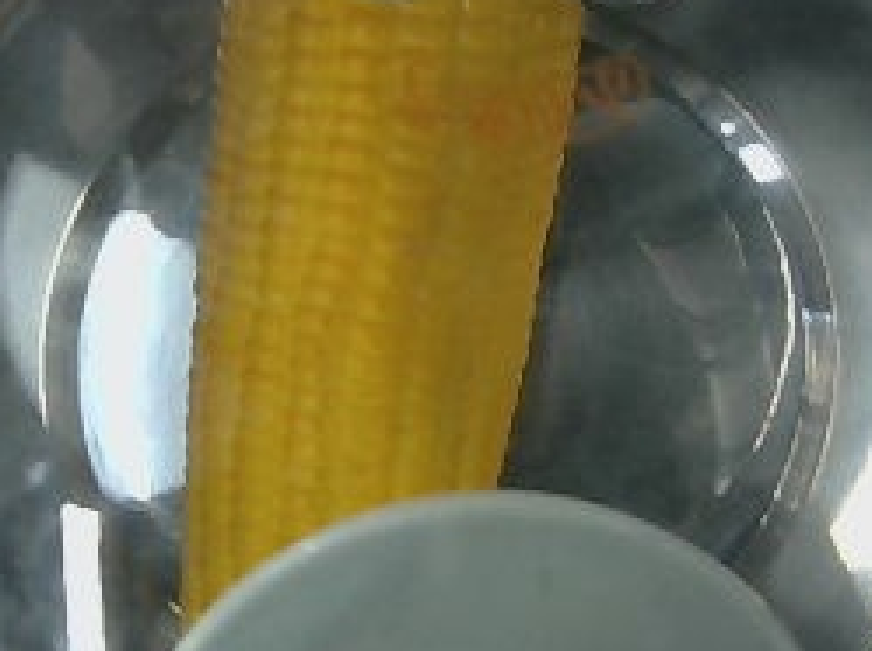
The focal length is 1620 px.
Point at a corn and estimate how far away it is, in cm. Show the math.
Position in the image: (393, 127)
Endpoints: (208, 201), (543, 232)
Size in the image = sqrt((543 - 208)**2 + (232 - 201)**2) = 336 px
Physical size ~ 4.7 cm
Distance from the camera = focal length * physical size / size in the image = 1620 * 4.7 / 336 = 22.7 cm
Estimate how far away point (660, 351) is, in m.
0.282
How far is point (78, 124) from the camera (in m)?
0.250
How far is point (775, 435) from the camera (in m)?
0.281
